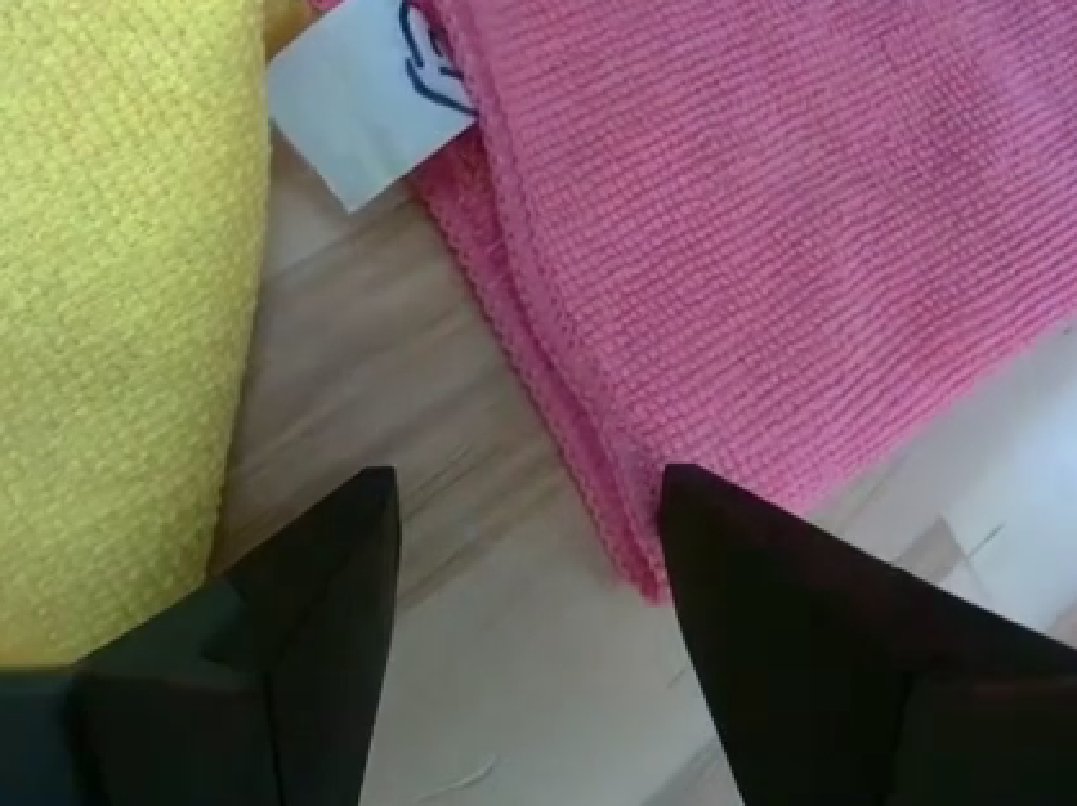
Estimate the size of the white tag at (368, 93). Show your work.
True size: about 2.0 cm
Opposite edges: (315, 24), (421, 163)
Size in pixels = sqrt((421 - 315)^2 + (163 - 24)^2) = 175 px
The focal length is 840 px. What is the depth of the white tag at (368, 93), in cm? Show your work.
Depth = focal length * true size / size in pixels = 840 * 2.0 / 175 = 9.6 cm
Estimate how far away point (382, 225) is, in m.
0.111
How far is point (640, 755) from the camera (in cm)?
11.7
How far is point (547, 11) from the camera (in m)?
0.113
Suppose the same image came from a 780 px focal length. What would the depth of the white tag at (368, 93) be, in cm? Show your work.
Depth = focal length * true size / size in pixels = 780 * 2.0 / 175 = 8.9 cm
